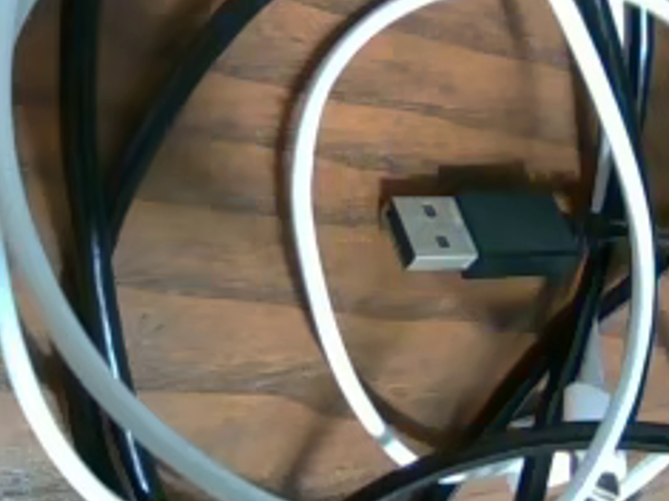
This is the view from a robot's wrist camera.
Distance of the spot at pixel (368, 95) from camera < 21cm? Reply YES or NO.
YES

Is the spot at pixel (288, 15) set back farther from the camera than the spot at pixel (627, 15)? Reply YES or NO.
NO

Which is farther away in this picture, the spot at pixel (417, 200) or the spot at pixel (140, 354)?
spot at pixel (417, 200)

Give the depth of the spot at pixel (277, 320) relative to the camera. I need it in centimeters. Leave out the unit.
14.8

Is the spot at pixel (360, 303) more distant from the camera than 20cm? Reply YES or NO.
NO

how far the spot at pixel (288, 15) from the spot at pixel (417, 200)
I need it in centimeters. Leave out the unit.
3.8

What's the as-the-crow-flies distance from the spot at pixel (360, 303) to the spot at pixel (627, 15) (centimeters)? Leave out the unit.
7.3

